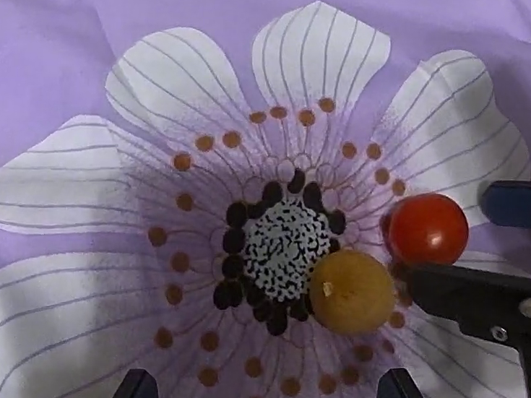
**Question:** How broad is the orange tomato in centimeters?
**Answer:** 2.7 cm

